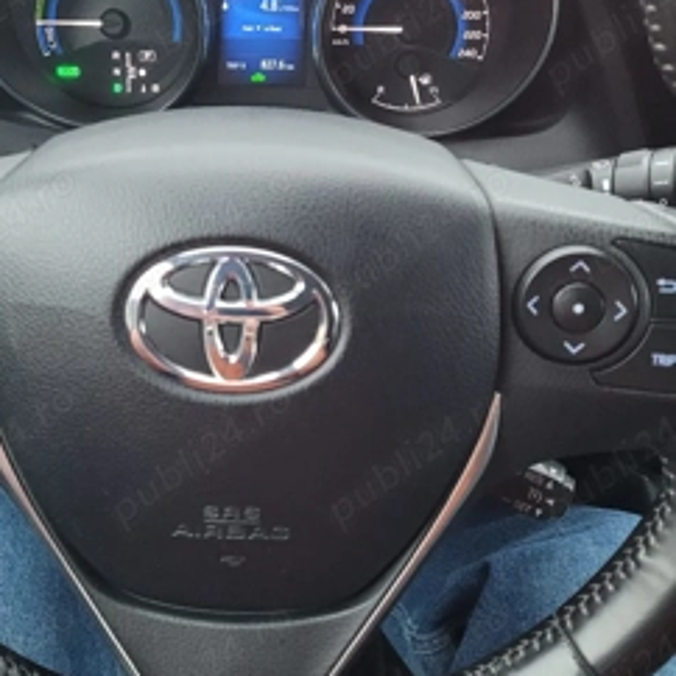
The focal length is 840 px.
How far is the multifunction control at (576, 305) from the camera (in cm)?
27.2
